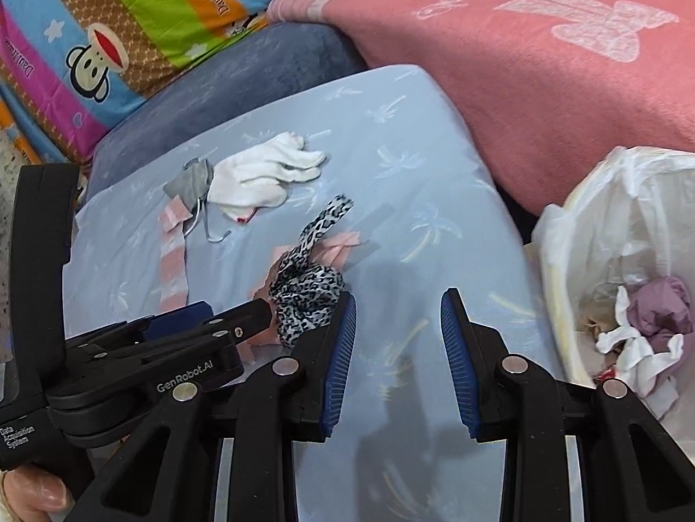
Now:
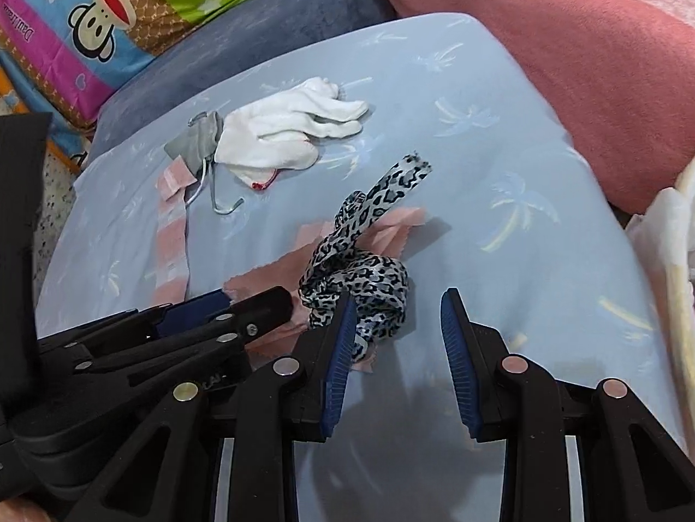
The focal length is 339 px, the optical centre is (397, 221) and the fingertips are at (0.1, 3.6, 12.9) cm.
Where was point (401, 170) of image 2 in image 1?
[333, 205]
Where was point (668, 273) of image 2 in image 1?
[546, 271]
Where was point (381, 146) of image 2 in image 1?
[334, 188]
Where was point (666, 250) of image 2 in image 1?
[544, 253]
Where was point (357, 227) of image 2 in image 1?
[306, 245]
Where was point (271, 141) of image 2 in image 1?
[250, 185]
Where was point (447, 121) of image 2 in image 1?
[384, 165]
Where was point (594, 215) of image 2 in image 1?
[493, 232]
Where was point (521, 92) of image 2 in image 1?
[447, 136]
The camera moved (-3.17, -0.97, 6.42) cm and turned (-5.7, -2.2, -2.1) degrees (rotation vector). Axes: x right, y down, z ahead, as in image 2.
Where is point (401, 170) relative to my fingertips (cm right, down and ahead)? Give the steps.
Match in image 1: (333, 205)
Lens distortion: small
With the camera's turn undone = (333, 205) rotated by (5.7, 2.2, 2.1) degrees = (347, 169)
Shift in x = 347 - 401 = -54 px
Pixels from centre = 347 - 397 = -50 px
Depth = (focal length × move right - pixels from centre × move ahead) / shift = (339 × (-3.17) - (-50) × 6.42) / (-54) = (-1074.63 - (-321)) / (-54) = -753.63 / (-54) = 14.0 cm
Right of the camera = (x - centre x) × depth / focal length = (401 - 397) × 14.0 / 339 = 0.2 cm
Down from the camera = (y - centre y) × depth / focal length = (170 - 221) × 14.0 / 339 = -2.1 cm
From the fingertips = (right, down, depth) - fingertips = (0.2, -2.1, 14.0) - (0.1, 3.6, 12.9) = (0.1, -5.7, 1.1) cm
Between the fingers? no
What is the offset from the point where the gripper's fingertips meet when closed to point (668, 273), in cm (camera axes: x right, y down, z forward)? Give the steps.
Match in image 1: (546, 271)
Lens distortion: too large to triangulate
Depth by eye ≈ 11.7 cm
Right of the camera ≈ 12.4 cm
Down from the camera ≈ 2.4 cm
From the fingertips = (right, down, depth) - fingertips = (12.4, 2.4, 11.7) - (0.1, 3.6, 12.9) = (12.3, -1.2, -1.2) cm
Between the fingers? no
